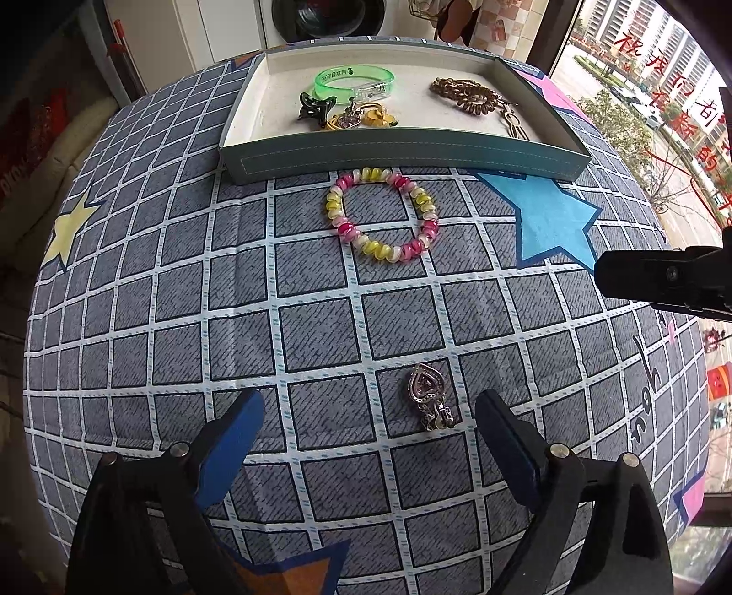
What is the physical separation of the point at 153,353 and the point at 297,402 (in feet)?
0.317

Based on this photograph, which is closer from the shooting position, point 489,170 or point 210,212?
point 210,212

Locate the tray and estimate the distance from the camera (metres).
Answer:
[403, 158], 0.169 metres

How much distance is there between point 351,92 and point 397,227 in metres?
0.142

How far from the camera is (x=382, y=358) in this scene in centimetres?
13.7

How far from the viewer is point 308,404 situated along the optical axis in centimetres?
12.8

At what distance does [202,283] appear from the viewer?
0.146 metres

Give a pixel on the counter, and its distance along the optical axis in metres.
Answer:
[320, 330], 0.140 metres

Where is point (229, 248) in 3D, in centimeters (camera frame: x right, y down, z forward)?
(-8.4, -3.9, 15.3)

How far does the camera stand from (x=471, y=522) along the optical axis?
0.110m

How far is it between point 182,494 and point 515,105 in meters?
0.391

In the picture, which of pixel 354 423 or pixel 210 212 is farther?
pixel 210 212

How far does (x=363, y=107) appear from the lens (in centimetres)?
18.8

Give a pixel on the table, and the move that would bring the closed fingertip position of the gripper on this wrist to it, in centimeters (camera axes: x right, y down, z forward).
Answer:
(137, 284), offset (-15.8, -5.4, 1.4)

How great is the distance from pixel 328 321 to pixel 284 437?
0.062 m

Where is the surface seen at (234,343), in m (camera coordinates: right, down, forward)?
(-0.071, 0.016, 0.137)

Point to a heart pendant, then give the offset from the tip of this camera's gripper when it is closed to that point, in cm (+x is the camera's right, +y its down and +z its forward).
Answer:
[429, 393], offset (2.9, 0.3, -0.3)

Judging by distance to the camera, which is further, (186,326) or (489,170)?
(489,170)

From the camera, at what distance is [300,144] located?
147 mm

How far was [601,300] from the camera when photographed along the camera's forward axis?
15.4cm

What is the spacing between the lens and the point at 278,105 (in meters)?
0.202
